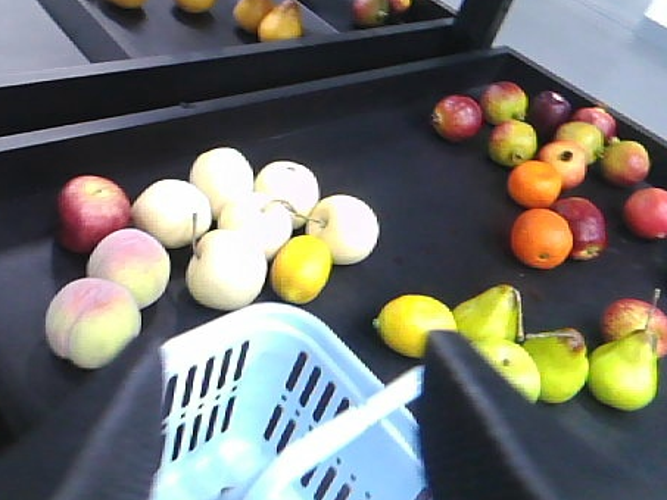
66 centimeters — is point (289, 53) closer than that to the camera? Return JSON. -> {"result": false}
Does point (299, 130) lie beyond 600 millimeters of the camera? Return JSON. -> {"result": true}
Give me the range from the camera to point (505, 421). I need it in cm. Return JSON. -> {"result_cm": 9.4}
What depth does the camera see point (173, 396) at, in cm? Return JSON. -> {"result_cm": 54.2}
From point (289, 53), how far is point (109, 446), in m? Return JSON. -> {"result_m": 1.097}
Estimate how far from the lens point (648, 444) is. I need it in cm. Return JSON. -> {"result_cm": 80.7}
